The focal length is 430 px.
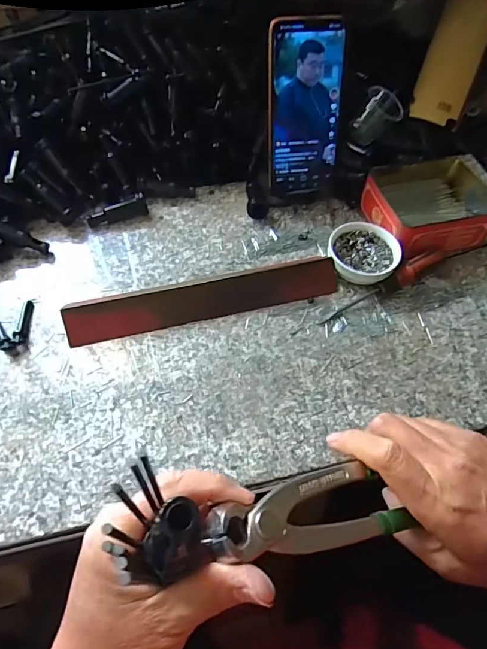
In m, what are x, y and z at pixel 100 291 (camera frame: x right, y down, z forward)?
(-0.143, -0.033, 0.438)

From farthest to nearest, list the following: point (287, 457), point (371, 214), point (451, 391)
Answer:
1. point (371, 214)
2. point (451, 391)
3. point (287, 457)

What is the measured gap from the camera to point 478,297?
1.475 feet

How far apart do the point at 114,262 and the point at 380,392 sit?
0.975 ft

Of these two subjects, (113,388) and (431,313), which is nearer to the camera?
(113,388)

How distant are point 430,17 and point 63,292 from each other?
1.958 ft

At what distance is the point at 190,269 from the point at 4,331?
0.604 feet

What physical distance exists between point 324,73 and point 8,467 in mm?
459

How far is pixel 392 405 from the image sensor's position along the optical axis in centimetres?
37.7

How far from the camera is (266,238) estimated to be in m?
0.48

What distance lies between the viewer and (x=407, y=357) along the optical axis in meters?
0.41

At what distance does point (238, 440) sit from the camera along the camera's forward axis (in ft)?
1.16

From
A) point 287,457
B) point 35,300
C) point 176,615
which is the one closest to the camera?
point 176,615

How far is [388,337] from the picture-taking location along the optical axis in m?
0.42

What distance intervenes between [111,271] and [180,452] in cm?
21.0

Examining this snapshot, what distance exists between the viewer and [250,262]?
0.46 meters

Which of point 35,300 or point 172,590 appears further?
point 35,300

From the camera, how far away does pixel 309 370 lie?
1.292 feet

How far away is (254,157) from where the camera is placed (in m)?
0.53

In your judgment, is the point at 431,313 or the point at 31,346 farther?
the point at 431,313

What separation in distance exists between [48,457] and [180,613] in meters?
0.20

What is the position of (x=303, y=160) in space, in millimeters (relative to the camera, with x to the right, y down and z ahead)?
(67, -183, 483)

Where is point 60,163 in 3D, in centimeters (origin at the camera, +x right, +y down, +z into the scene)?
(-19.9, -17.6, 47.4)
